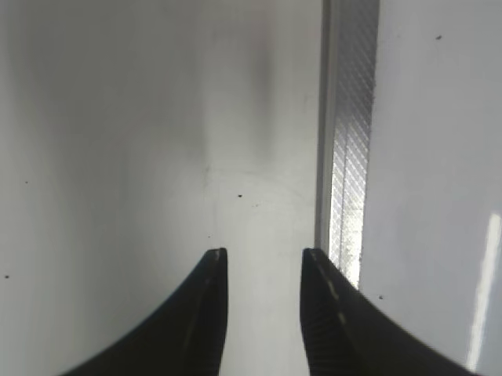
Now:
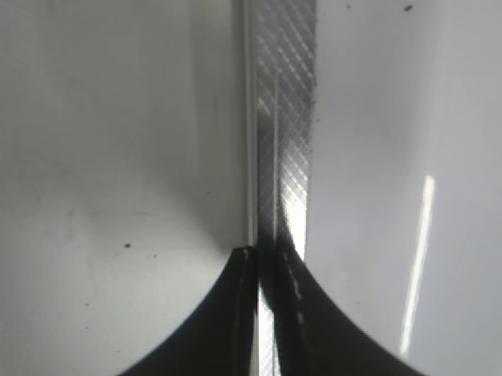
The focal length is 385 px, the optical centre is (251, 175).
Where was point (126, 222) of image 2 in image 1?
[241, 179]
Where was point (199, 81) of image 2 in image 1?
[300, 84]
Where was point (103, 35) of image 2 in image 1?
[244, 54]
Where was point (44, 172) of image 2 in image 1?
[196, 140]
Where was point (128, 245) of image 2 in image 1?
[240, 195]
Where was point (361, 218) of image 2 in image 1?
[409, 188]
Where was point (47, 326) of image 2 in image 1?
[180, 250]
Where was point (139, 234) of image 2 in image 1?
[248, 188]
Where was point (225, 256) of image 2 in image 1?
[306, 211]
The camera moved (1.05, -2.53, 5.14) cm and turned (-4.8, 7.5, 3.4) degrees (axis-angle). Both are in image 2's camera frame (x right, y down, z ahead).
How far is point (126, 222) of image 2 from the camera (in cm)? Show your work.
Same point in image 1: (241, 179)
Lens distortion: small
With the camera's turn undone = (241, 179) rotated by (4.8, -7.5, -3.4) degrees = (189, 149)
Parallax in y = 149 - 222 = -73 px
Pixels from centre = 149 - 175 = -26 px
Depth = (focal length × move down - pixels from centre × move ahead) / parallax = (385 × (-2.53) - (-26) × 5.14) / (-73) = (-974.05 - (-133.64)) / (-73) = -840.41 / (-73) = 11.5 cm
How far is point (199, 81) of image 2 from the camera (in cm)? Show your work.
Same point in image 1: (300, 84)
Lens distortion: small
With the camera's turn undone = (300, 84) rotated by (4.8, -7.5, -3.4) degrees = (243, 49)
Parallax in x = 243 - 199 = 44 px
Pixels from centre = 243 - 251 = -8 px
Depth = (focal length × move right - pixels from centre × move ahead) / parallax = (385 × 1.05 - (-8) × 5.14) / 44 = (404.25 - (-41.12)) / 44 = 445.37 / 44 = 10.1 cm
